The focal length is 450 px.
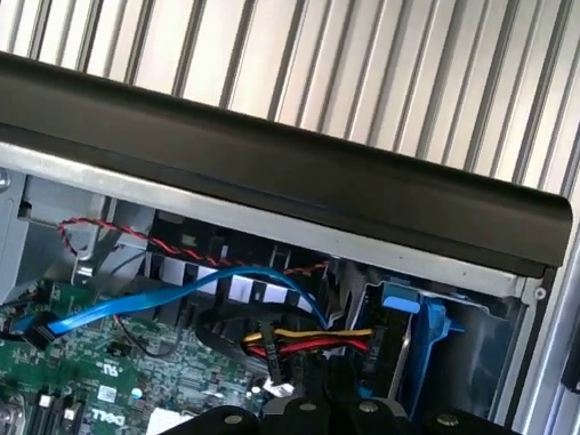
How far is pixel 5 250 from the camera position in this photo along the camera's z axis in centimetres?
26.1

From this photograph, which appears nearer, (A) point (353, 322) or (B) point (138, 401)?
(A) point (353, 322)

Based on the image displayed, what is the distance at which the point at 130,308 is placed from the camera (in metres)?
0.223

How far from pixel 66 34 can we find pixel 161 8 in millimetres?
80

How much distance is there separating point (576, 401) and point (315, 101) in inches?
12.79

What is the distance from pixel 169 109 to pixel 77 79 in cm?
4.3

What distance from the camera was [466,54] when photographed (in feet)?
1.140

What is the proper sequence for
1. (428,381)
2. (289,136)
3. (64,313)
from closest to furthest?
(289,136)
(428,381)
(64,313)

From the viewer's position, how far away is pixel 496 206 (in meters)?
0.188

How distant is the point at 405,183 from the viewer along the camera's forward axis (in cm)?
18.7

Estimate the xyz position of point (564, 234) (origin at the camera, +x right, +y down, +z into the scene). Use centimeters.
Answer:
(11.5, 0.7, 18.7)

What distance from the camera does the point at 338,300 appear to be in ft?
0.861

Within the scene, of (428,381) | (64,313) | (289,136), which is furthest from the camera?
(64,313)

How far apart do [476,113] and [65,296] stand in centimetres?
35.2

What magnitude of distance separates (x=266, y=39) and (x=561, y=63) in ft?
0.767

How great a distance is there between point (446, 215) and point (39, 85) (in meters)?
0.181

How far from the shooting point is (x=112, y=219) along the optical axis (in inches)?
8.88

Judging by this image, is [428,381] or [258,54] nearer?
[428,381]

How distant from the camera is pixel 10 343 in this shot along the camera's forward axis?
351 millimetres

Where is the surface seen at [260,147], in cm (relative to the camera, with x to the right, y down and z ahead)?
(-1.2, -2.9, 18.8)

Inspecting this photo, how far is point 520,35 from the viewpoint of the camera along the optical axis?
1.133 feet

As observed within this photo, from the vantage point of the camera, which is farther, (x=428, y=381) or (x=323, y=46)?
(x=323, y=46)

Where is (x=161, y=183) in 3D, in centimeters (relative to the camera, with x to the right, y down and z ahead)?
(-5.4, -1.5, 19.0)
